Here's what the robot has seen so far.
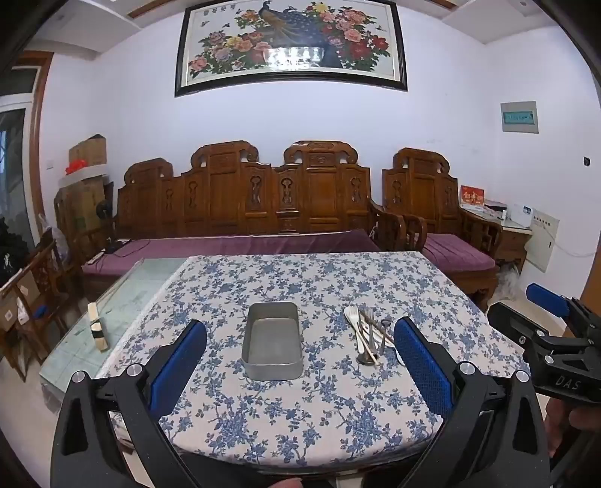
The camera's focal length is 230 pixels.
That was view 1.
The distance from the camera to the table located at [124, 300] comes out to 0.6 m.
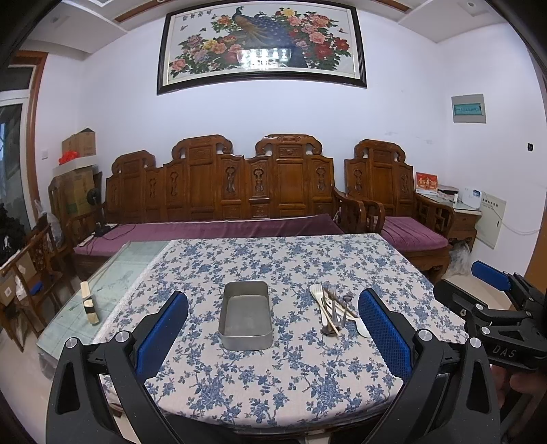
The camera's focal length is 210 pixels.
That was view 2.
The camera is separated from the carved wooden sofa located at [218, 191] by 1.6 m.
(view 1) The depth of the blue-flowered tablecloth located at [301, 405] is 0.4 m.
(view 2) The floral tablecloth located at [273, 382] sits 0.3 m from the camera.
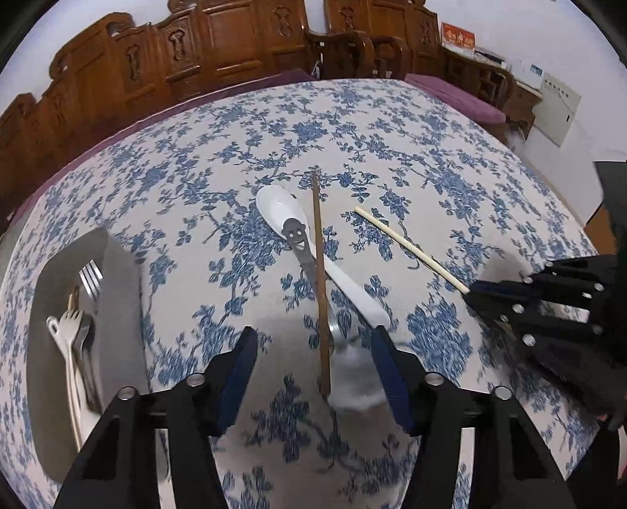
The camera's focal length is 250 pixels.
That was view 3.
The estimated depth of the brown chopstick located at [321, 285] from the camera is 0.2 m.
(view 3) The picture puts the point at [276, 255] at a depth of 0.2 m.
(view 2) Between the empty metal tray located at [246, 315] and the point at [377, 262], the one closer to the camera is the empty metal tray located at [246, 315].
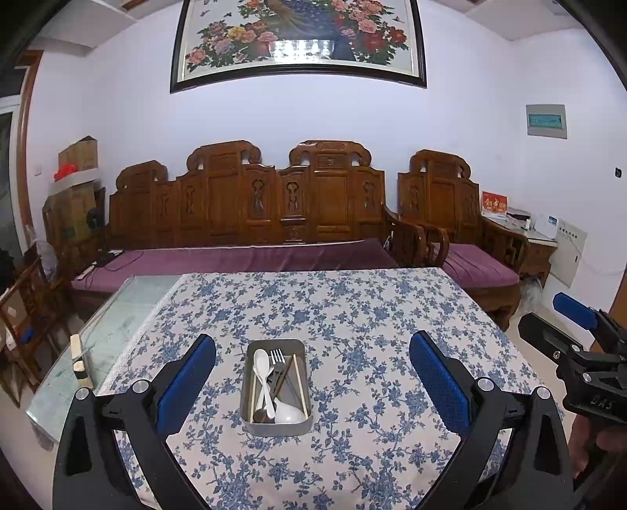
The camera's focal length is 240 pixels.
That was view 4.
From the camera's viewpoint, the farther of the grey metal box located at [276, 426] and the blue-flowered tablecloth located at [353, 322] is the blue-flowered tablecloth.
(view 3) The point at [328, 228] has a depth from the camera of 0.2 m.
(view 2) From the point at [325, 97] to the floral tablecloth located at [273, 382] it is 1.8 m.
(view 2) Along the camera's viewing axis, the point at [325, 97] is 1.4 m out.
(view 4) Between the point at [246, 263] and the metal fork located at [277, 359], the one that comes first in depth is the metal fork located at [277, 359].
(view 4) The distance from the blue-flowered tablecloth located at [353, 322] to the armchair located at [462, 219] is 1.4 m.
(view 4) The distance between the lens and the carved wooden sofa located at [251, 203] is 1.5 m.
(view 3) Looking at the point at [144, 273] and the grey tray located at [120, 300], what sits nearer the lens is the grey tray located at [120, 300].
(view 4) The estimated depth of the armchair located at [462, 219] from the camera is 1.5 m.
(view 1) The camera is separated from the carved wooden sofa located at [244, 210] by 1.6 m.
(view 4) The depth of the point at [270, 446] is 0.3 m.
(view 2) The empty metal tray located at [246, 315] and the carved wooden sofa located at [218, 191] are 1.2 m apart.
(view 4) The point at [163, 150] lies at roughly 1.3 m from the camera.
